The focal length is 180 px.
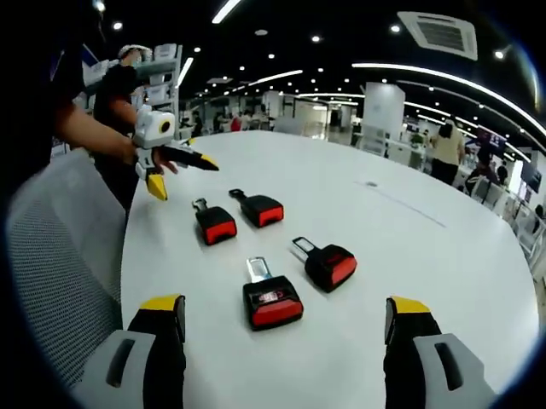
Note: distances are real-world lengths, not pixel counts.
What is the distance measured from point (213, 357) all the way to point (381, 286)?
0.668ft

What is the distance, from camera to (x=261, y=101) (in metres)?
5.650

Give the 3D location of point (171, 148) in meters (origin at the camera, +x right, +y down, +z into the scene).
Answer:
(-0.217, -0.126, 0.302)

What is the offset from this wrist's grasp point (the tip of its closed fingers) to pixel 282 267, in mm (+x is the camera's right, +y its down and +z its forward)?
(1, 9, 92)

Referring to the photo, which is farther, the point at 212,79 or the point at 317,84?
the point at 317,84

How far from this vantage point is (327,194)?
0.411 m

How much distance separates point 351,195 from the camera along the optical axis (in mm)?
413

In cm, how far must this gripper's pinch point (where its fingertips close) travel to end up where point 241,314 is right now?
6.9

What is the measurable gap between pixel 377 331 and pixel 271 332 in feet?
0.358

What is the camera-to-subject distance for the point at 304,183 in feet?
1.516

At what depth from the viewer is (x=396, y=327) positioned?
0.064 meters

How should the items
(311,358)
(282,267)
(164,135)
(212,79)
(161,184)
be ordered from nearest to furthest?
(311,358), (282,267), (161,184), (164,135), (212,79)

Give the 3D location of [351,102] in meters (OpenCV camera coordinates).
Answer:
(2.471, -3.734, 5.051)

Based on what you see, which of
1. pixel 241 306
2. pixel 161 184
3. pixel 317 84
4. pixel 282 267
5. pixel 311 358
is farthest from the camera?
pixel 317 84

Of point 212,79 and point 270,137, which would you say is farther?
point 212,79

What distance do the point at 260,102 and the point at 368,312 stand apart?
687.1 centimetres

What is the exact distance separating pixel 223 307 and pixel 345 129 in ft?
20.232

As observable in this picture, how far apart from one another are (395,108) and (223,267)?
16.922 feet

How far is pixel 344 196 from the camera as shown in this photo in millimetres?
407

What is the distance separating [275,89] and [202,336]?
7009 millimetres

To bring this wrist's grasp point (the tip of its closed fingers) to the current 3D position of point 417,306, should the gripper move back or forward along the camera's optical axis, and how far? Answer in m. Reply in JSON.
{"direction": "back", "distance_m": 0.052}

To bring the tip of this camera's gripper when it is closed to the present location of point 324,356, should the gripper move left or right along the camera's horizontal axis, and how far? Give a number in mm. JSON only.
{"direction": "right", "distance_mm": 37}

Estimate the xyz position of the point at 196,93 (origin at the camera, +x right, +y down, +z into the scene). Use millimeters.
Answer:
(-2859, -4102, 4827)

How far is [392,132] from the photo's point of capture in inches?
142.42

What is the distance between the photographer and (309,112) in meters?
5.470

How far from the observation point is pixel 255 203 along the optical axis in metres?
0.297

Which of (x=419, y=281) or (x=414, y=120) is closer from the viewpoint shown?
(x=419, y=281)
